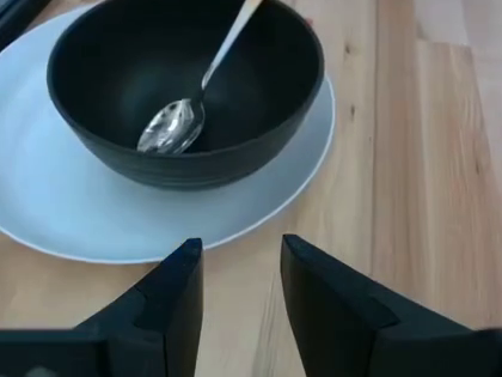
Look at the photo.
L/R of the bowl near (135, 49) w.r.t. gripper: Left
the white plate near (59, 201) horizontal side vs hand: Left
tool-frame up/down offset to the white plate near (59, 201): 0.036 m down
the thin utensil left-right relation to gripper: Left
